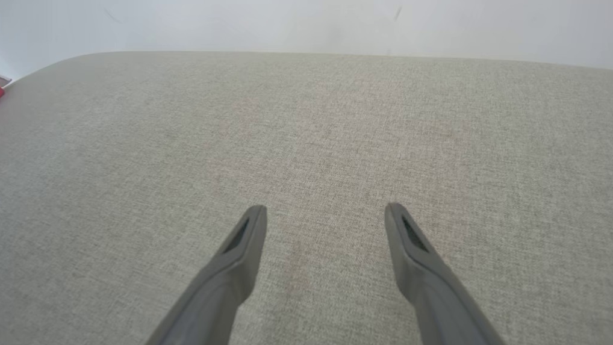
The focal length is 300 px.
1. please estimate depth for the spot at pixel (569, 205)
13.1 centimetres.
2. please estimate depth for the spot at pixel (205, 293)
7.4 centimetres.
3. please estimate depth for the spot at pixel (398, 210)
10.0 centimetres.
4. please estimate depth for the spot at pixel (596, 169)
14.4 centimetres.
